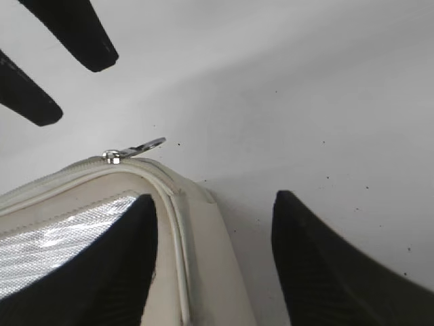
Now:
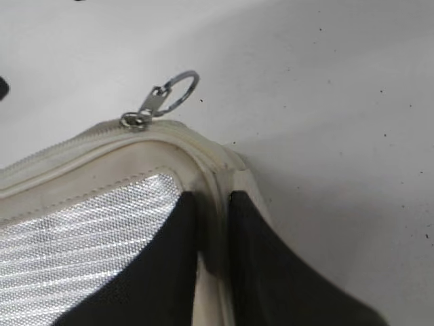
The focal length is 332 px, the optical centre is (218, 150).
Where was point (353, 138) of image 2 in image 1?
[302, 179]
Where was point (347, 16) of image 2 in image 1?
[296, 82]
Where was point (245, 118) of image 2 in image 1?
[215, 160]
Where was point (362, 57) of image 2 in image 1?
[308, 114]
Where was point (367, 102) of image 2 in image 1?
[312, 149]
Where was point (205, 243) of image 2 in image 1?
moved
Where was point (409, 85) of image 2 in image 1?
[345, 137]
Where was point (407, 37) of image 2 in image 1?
[342, 100]
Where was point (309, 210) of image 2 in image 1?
[267, 240]
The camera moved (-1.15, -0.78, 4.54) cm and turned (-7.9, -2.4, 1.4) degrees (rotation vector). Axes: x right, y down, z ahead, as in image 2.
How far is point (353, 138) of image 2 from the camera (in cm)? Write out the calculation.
Same point in image 1: (302, 179)
Lens distortion: small
With the camera's turn undone = (302, 179) rotated by (7.9, 2.4, -1.4) degrees = (317, 131)
Shift in x = 317 - 353 = -36 px
Pixels from centre = 317 - 218 = 99 px
Depth = (focal length * move right - pixels from centre * move ahead) / shift = (332 * (-1.15) - 99 * 4.54) / (-36) = (-381.8 - 449.46) / (-36) = -831.26 / (-36) = 23.1 cm
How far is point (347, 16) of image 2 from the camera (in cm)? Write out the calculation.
Same point in image 1: (296, 82)
Lens distortion: small
With the camera's turn undone = (296, 82) rotated by (7.9, 2.4, -1.4) degrees = (312, 29)
Shift in x = 312 - 347 = -35 px
Pixels from centre = 312 - 218 = 94 px
Depth = (focal length * move right - pixels from centre * move ahead) / shift = (332 * (-1.15) - 94 * 4.54) / (-35) = (-381.8 - 426.76) / (-35) = -808.56 / (-35) = 23.1 cm
